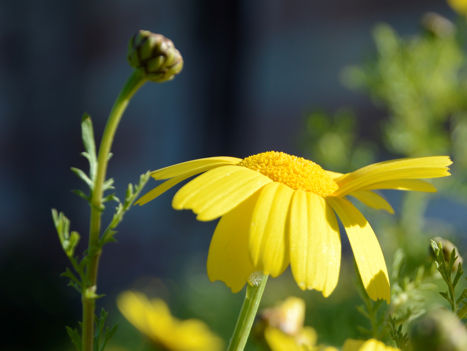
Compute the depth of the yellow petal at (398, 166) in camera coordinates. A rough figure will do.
The depth is 100 millimeters.
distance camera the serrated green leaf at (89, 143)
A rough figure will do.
Roughly 101 millimeters from the viewpoint.
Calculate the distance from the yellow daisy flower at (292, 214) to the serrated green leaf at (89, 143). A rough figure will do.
Straight line: 34 millimeters.
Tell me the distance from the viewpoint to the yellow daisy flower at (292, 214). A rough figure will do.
Somewhere near 92 millimeters.
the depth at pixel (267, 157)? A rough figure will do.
Around 112 millimeters.
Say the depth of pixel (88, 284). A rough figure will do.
About 93 millimeters from the camera.
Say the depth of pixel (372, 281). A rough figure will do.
I'd say 90 millimeters.
